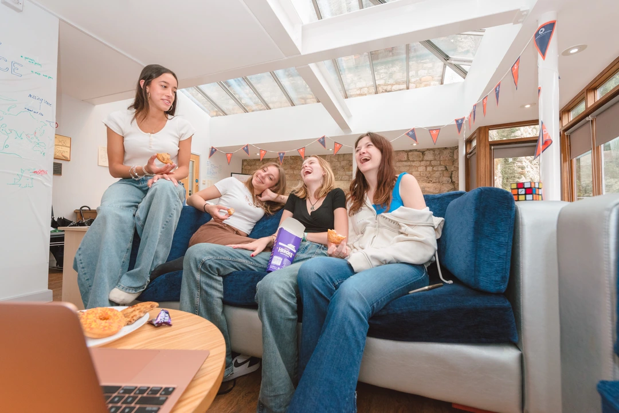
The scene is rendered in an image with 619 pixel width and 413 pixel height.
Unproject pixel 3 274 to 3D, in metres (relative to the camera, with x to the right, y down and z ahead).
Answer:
(-2.44, 0.54, 2.21)

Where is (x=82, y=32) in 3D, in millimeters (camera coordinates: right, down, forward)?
(-2420, -1860, 2961)

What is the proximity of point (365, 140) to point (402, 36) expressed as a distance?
2.25 m

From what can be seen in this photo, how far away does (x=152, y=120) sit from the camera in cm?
165

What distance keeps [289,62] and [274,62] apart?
0.20 m

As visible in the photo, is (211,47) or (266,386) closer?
(266,386)

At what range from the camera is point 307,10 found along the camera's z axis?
3.47 meters

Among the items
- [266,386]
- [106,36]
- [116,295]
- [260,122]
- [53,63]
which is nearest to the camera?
[266,386]

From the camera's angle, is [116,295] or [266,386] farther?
[116,295]

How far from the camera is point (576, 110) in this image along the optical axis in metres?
4.12

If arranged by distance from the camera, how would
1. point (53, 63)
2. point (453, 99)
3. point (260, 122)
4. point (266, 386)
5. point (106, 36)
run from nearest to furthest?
point (266, 386), point (53, 63), point (106, 36), point (453, 99), point (260, 122)

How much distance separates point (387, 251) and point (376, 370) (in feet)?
1.51

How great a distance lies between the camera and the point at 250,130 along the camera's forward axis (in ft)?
23.4

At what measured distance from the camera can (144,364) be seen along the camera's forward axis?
0.49 meters

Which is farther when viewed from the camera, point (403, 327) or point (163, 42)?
point (163, 42)

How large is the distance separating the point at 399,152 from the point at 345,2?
4.09 metres

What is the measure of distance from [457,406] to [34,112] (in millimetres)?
3594

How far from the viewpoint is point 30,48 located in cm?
242

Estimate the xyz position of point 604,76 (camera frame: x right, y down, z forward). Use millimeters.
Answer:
(3554, -1565, 3336)

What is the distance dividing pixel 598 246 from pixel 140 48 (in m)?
4.30

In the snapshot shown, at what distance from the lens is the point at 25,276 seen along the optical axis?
2357 millimetres

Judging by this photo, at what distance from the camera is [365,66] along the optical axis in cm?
536

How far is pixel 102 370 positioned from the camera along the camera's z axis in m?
0.46
